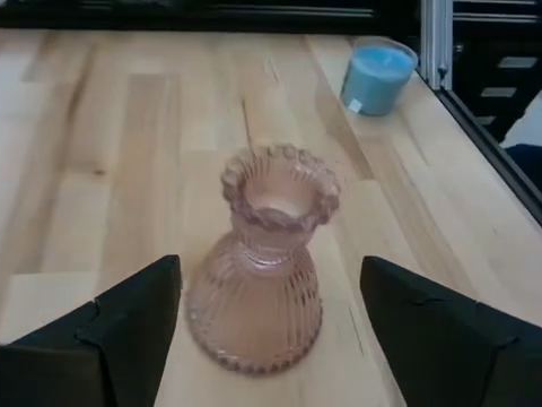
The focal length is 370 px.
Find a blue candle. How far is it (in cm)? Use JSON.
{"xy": [383, 62], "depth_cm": 28.7}
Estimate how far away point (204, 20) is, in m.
0.37
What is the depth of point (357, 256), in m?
0.21
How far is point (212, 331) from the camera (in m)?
0.16
